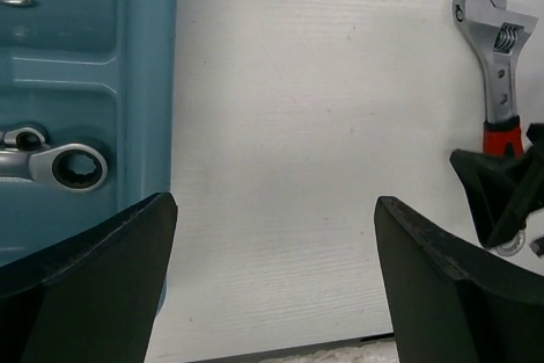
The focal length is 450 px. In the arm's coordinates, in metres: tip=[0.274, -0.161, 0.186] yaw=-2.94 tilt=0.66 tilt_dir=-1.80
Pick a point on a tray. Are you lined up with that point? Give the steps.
Tray: pixel (146, 6)
Going straight down, the gripper lands at: (207, 107)
Error right in the picture ≈ -0.035 m
Error up in the picture ≈ 0.063 m
Picture right, in the arm's axes = (cos(yaw), sin(yaw)) = (cos(-2.94), sin(-2.94)) = (-0.980, -0.200)
Picture up, in the arm's axes = (-sin(yaw), cos(yaw)) = (0.200, -0.980)
Move = error right × picture right + error up × picture up = -0.035 × (-0.980, -0.200) + 0.063 × (0.200, -0.980) = (0.047, -0.055) m
Target = tip + move = (0.274, -0.161) + (0.047, -0.055) = (0.321, -0.216) m
Distance to move = √(0.047² + (-0.055)²) = 0.072 m
Lined up (within 0.02 m)? 0.072 ≥ 0.02, so no
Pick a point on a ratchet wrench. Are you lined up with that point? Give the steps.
Ratchet wrench: pixel (53, 166)
Going straight down, the gripper lands at: (207, 107)
Error right in the picture ≈ -0.095 m
Error up in the picture ≈ -0.027 m
Picture right, in the arm's axes = (cos(yaw), sin(yaw)) = (cos(-2.94), sin(-2.94)) = (-0.980, -0.200)
Picture up, in the arm's axes = (-sin(yaw), cos(yaw)) = (0.200, -0.980)
Move = error right × picture right + error up × picture up = -0.095 × (-0.980, -0.200) + (-0.027) × (0.200, -0.980) = (0.088, 0.045) m
Target = tip + move = (0.274, -0.161) + (0.088, 0.045) = (0.362, -0.116) m
Distance to move = √(0.088² + 0.045²) = 0.099 m
Lined up (within 0.02 m)? 0.099 ≥ 0.02, so no
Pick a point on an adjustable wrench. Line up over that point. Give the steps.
Adjustable wrench: pixel (493, 52)
Going straight down, the gripper lands at: (207, 107)
Error right in the picture ≈ 0.212 m
Error up in the picture ≈ 0.033 m
Picture right, in the arm's axes = (cos(yaw), sin(yaw)) = (cos(-2.94), sin(-2.94)) = (-0.980, -0.200)
Picture up, in the arm's axes = (-sin(yaw), cos(yaw)) = (0.200, -0.980)
Move = error right × picture right + error up × picture up = 0.212 × (-0.980, -0.200) + 0.033 × (0.200, -0.980) = (-0.201, -0.075) m
Target = tip + move = (0.274, -0.161) + (-0.201, -0.075) = (0.073, -0.236) m
Distance to move = √((-0.201)² + (-0.075)²) = 0.215 m
Already lined up (within 0.02 m)? 0.215 ≥ 0.02, so no
